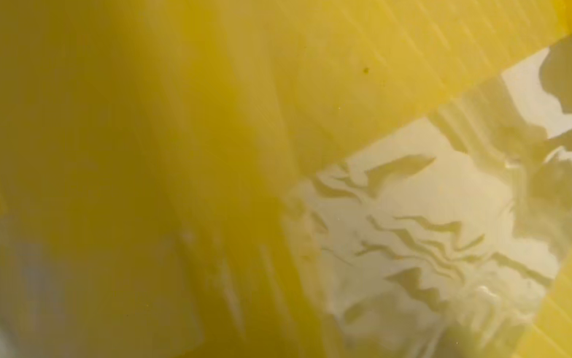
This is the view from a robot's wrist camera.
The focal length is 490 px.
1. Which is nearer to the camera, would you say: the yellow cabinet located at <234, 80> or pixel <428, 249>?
That's the yellow cabinet located at <234, 80>.
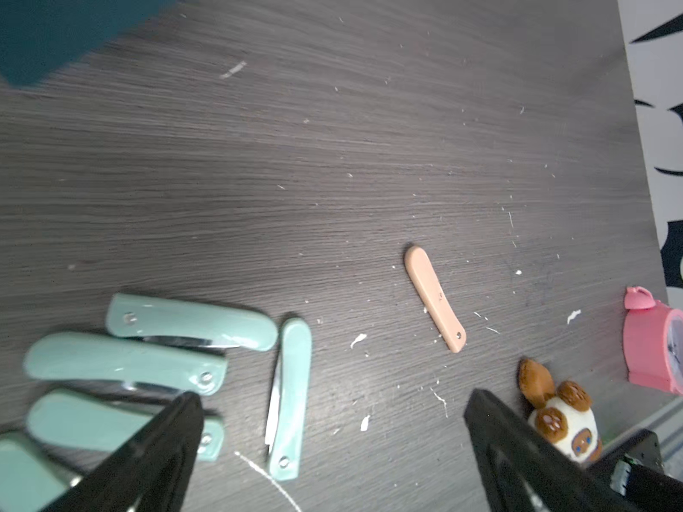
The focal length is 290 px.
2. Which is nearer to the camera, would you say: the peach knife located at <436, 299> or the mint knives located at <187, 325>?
That's the mint knives.
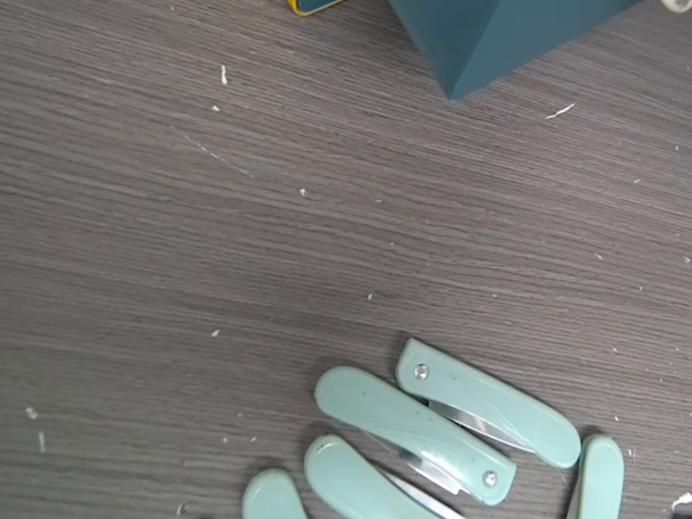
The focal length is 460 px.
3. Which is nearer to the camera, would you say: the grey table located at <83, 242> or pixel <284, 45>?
That's the grey table located at <83, 242>.
